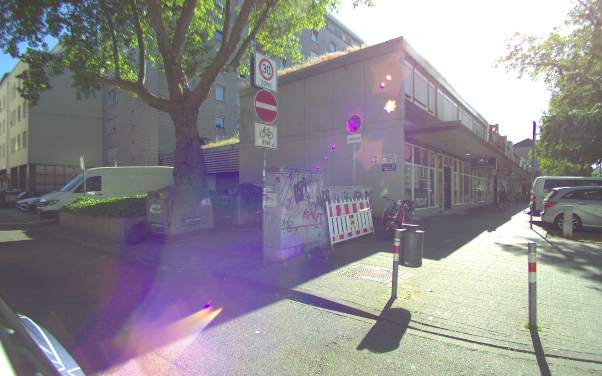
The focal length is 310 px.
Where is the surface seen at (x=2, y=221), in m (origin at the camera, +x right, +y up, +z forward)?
(-15.86, -1.81, 16.89)

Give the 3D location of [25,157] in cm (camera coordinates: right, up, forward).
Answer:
(-2494, 260, 2883)

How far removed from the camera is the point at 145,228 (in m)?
9.26

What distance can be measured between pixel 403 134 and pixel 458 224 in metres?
3.88

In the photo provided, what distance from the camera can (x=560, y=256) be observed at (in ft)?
20.8

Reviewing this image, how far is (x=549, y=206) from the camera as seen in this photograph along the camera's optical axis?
35.8ft

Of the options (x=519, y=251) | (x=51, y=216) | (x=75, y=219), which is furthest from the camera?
(x=51, y=216)

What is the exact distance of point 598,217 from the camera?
1003cm

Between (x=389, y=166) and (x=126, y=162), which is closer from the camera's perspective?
(x=389, y=166)

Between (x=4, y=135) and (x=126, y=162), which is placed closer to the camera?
(x=126, y=162)

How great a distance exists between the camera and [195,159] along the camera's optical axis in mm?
14198

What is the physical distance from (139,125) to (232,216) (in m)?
21.0

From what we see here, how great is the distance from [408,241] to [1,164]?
158 feet

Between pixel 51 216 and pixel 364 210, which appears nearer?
pixel 364 210

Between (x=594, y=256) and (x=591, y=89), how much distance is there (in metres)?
5.03

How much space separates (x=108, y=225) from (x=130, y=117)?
71.6ft

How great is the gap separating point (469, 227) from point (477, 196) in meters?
15.3

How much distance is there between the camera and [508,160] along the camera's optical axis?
22.4m

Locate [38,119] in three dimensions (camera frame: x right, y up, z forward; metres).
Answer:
(-23.74, 6.00, 28.82)

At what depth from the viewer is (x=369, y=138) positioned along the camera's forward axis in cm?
1331

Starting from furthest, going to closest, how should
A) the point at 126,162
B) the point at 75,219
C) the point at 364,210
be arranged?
the point at 126,162 > the point at 75,219 > the point at 364,210

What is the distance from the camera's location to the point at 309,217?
6.66 meters

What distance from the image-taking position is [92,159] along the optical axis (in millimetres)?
32163
